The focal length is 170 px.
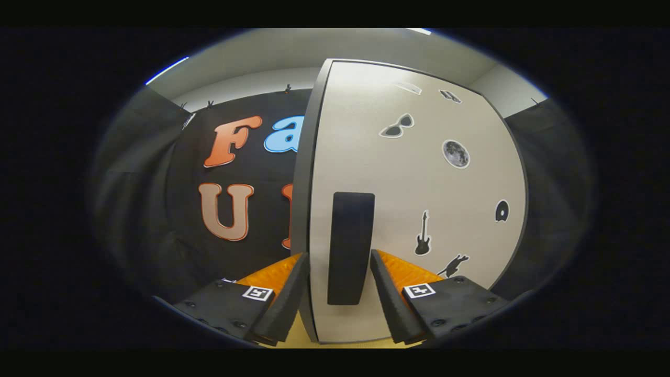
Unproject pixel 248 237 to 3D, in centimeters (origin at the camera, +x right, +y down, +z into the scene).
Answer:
(-38.3, 21.0, 64.4)

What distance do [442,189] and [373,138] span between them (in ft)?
0.321

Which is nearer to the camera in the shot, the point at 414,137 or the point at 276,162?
the point at 414,137

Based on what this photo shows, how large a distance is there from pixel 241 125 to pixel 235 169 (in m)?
0.304

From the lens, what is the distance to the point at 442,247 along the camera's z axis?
0.513 feet

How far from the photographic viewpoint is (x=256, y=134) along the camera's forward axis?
740 mm

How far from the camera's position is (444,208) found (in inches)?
6.31

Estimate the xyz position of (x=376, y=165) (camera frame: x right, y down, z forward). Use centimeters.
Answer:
(3.8, -3.4, 16.6)

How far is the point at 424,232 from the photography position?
15.8 centimetres

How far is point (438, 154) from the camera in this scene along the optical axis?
0.546 ft

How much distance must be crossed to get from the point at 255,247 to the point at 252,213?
0.166 m

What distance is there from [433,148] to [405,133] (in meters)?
0.038

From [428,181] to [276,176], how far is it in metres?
0.647

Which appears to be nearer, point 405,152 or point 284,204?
point 405,152

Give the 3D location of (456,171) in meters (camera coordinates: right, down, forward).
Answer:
(0.138, -0.032, 0.164)

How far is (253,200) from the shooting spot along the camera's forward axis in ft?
2.200

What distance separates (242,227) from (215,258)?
0.834ft

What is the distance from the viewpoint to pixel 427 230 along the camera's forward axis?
15.8 cm

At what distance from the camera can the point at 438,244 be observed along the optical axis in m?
0.157

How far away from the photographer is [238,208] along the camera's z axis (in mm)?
659
